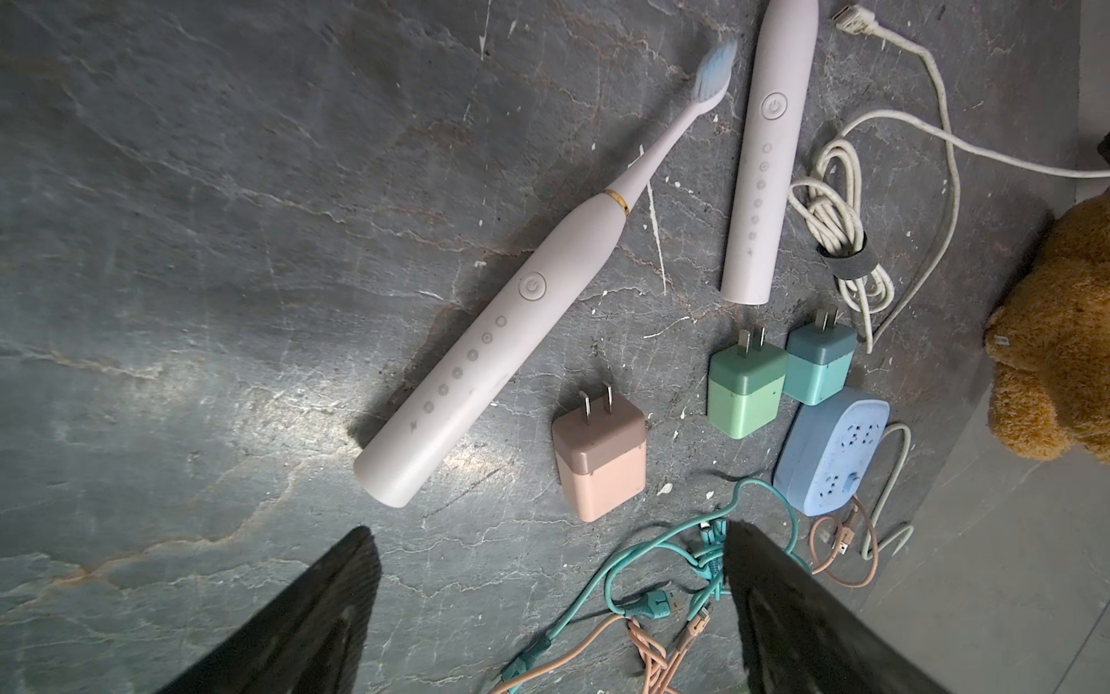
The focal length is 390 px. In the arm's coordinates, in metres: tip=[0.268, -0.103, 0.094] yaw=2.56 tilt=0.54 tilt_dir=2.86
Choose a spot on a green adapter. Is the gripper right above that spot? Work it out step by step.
Green adapter: pixel (746, 367)
Going straight down, the gripper lands at: (473, 429)
Error right in the picture ≈ 0.158 m
Error up in the picture ≈ -0.010 m, ignoring height (the point only appears above the landing spot because of the viewpoint)
Picture right, in the arm's axes = (cos(yaw), sin(yaw)) = (cos(2.56), sin(2.56)) = (-0.836, 0.549)
Picture up, in the arm's axes = (-sin(yaw), cos(yaw)) = (-0.549, -0.836)
Move = error right × picture right + error up × picture up = 0.158 × (-0.836, 0.549) + (-0.010) × (-0.549, -0.836) = (-0.127, 0.095) m
Target = tip + move = (0.268, -0.103) + (-0.127, 0.095) = (0.141, -0.008) m
Length of the move = √((-0.127)² + 0.095²) = 0.159 m
Lined up (within 0.02 m)? 0.159 ≥ 0.02, so no
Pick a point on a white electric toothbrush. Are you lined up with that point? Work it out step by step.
White electric toothbrush: pixel (399, 458)
Going straight down, the gripper lands at: (473, 429)
Error right in the picture ≈ -0.026 m
Error up in the picture ≈ -0.004 m
Picture right, in the arm's axes = (cos(yaw), sin(yaw)) = (cos(2.56), sin(2.56)) = (-0.836, 0.549)
Picture up, in the arm's axes = (-sin(yaw), cos(yaw)) = (-0.549, -0.836)
Move = error right × picture right + error up × picture up = -0.026 × (-0.836, 0.549) + (-0.004) × (-0.549, -0.836) = (0.024, -0.011) m
Target = tip + move = (0.268, -0.103) + (0.024, -0.011) = (0.292, -0.114) m
Length of the move = √(0.024² + (-0.011)²) = 0.026 m
Lined up (within 0.02 m)? 0.026 ≥ 0.02, so no
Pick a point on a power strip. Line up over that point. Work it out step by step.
Power strip: pixel (834, 437)
Going straight down, the gripper lands at: (473, 429)
Error right in the picture ≈ 0.268 m
Error up in the picture ≈ -0.082 m
Picture right, in the arm's axes = (cos(yaw), sin(yaw)) = (cos(2.56), sin(2.56)) = (-0.836, 0.549)
Picture up, in the arm's axes = (-sin(yaw), cos(yaw)) = (-0.549, -0.836)
Move = error right × picture right + error up × picture up = 0.268 × (-0.836, 0.549) + (-0.082) × (-0.549, -0.836) = (-0.179, 0.216) m
Target = tip + move = (0.268, -0.103) + (-0.179, 0.216) = (0.089, 0.113) m
Length of the move = √((-0.179)² + 0.216²) = 0.281 m
Already lined up (within 0.02 m)? 0.281 ≥ 0.02, so no
